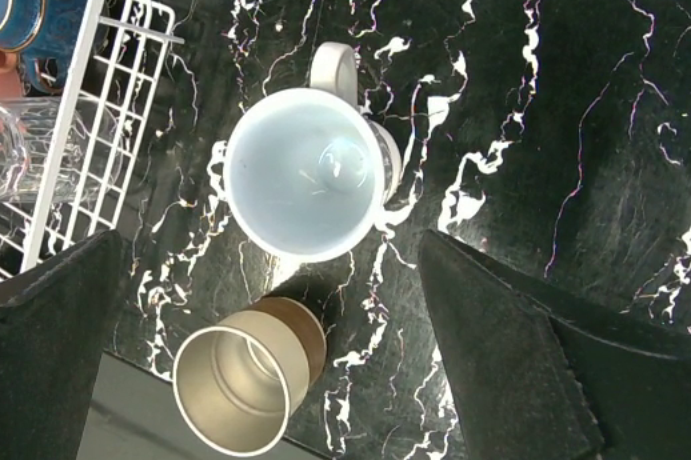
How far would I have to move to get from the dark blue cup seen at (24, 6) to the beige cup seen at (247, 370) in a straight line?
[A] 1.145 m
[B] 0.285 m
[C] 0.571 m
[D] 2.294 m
[B] 0.285 m
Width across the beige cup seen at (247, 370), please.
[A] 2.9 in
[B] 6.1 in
[A] 2.9 in
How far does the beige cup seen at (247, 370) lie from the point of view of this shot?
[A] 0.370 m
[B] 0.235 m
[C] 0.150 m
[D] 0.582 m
[A] 0.370 m
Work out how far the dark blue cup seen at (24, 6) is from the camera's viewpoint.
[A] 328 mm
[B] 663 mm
[A] 328 mm
